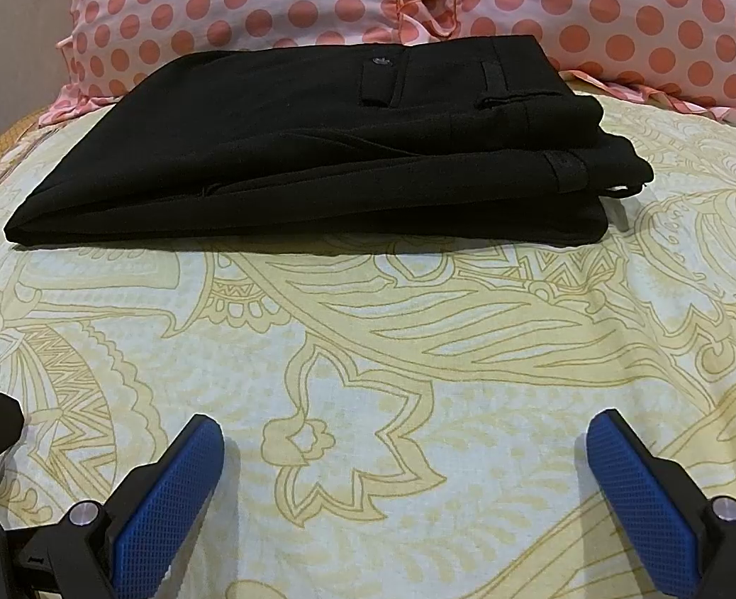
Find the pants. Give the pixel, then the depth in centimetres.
x=335, y=152, 16 cm
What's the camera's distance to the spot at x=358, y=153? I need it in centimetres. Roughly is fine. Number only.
16
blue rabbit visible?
No.
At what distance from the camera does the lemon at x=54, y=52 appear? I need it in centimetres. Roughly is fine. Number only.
No lemon in view.
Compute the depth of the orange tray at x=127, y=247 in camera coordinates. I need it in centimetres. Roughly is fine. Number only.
Orange tray not visible.
